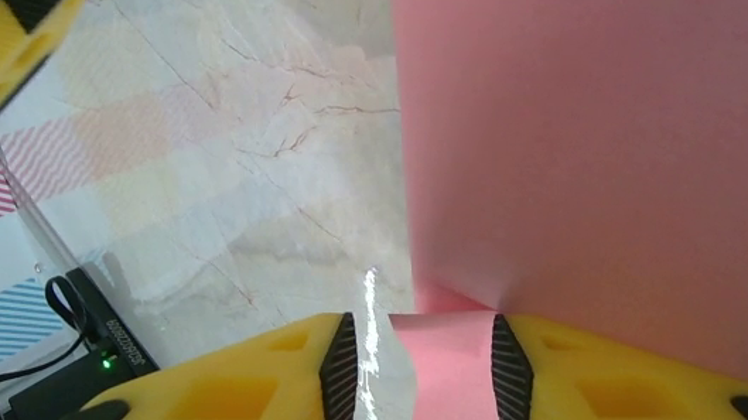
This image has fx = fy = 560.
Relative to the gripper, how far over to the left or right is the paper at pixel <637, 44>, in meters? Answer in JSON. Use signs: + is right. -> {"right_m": 0.023}
